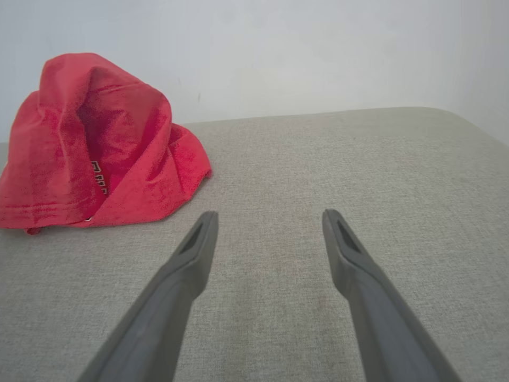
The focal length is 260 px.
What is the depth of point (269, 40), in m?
0.50
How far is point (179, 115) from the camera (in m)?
0.58
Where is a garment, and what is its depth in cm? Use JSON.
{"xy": [106, 167], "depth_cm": 22.5}
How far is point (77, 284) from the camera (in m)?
0.19
